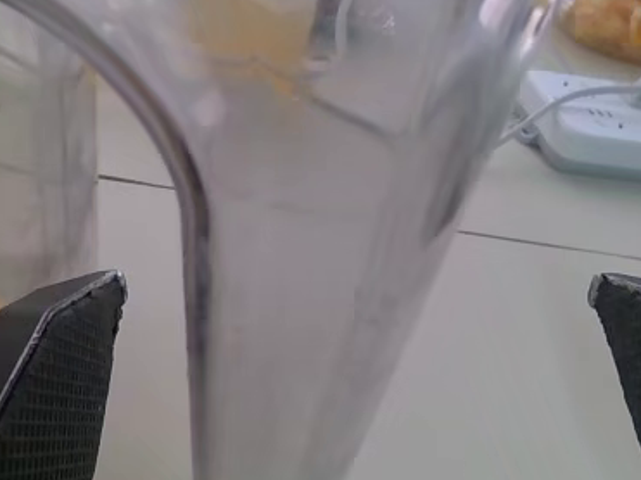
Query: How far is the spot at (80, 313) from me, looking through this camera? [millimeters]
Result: roughly 78 mm
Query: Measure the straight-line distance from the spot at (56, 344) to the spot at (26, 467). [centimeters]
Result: roughly 1.3 cm
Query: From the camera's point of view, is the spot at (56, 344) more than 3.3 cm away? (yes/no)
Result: yes
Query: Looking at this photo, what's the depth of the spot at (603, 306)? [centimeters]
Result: roughly 10.1 cm
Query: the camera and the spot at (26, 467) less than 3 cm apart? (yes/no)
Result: no
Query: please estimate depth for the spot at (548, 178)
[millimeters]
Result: roughly 386 mm
